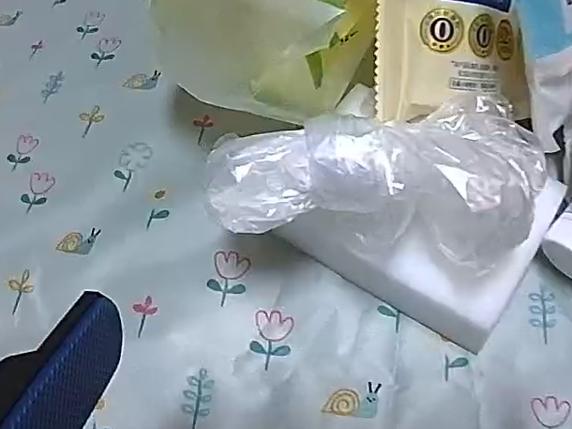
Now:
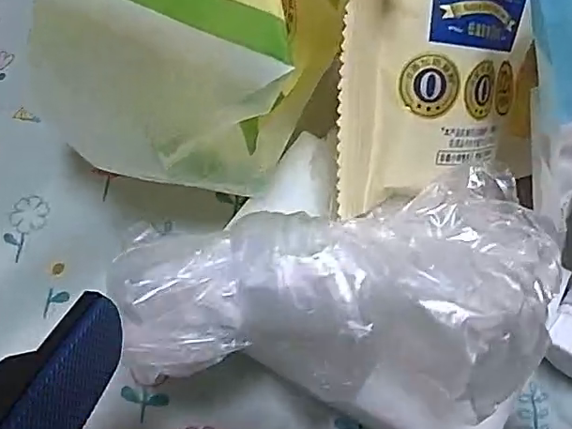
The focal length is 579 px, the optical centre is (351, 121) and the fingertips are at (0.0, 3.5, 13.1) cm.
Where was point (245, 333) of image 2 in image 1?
[312, 193]
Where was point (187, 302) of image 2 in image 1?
[270, 171]
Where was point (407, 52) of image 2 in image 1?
[424, 6]
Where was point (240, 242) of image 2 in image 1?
[311, 130]
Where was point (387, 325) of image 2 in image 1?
[414, 189]
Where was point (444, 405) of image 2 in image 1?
[459, 272]
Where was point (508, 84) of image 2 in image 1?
[509, 38]
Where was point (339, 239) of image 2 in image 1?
[380, 128]
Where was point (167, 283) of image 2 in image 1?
[256, 159]
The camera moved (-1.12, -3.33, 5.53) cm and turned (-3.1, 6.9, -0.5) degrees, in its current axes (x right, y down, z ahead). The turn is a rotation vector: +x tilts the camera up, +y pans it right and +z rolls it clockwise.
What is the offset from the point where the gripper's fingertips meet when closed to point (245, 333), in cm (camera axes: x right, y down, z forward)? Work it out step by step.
In image 1: (312, 193)
Lens distortion: large, but it has little effect on this depth
Without the rotation = (312, 193) rotated by (3.1, -6.9, 0.5) degrees = (241, 162)
Parallax in y = 162 - 333 = -171 px
Pixels from centre = 162 - 121 = 41 px
Depth = (focal length * move down - pixels from centre * move ahead) / parallax = (579 * (-3.33) - 41 * 5.53) / (-171) = (-1928.07 - 226.73) / (-171) = -2154.8 / (-171) = 12.6 cm
Right of the camera: about -2.5 cm
Down from the camera: about 4.9 cm
From the fingertips = (right, down, depth) - fingertips = (-2.5, 4.9, 12.6) - (0.0, 3.5, 13.1) = (-2.5, 1.4, -0.5) cm
Between the fingers? maybe
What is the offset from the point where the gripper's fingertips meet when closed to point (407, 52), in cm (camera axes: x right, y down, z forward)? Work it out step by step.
In image 1: (424, 6)
Lens distortion: small
Without the rotation = (424, 6) rotated by (3.1, -6.9, 0.5) degrees = (355, -26)
Parallax in y = -26 - 52 = -78 px
Pixels from centre = -26 - 121 = -147 px
Depth = (focal length * move down - pixels from centre * move ahead) / parallax = (579 * (-3.33) - (-147) * 5.53) / (-78) = (-1928.07 - (-812.91)) / (-78) = -1115.16 / (-78) = 14.3 cm
Right of the camera = (x - centre x) * depth / focal length = (407 - 351) * 14.3 / 579 = 1.4 cm
Down from the camera = (y - centre y) * depth / focal length = (52 - 121) * 14.3 / 579 = -1.7 cm
From the fingertips = (right, down, depth) - fingertips = (1.4, -1.7, 14.3) - (0.0, 3.5, 13.1) = (1.4, -5.2, 1.2) cm
Between the fingers? no
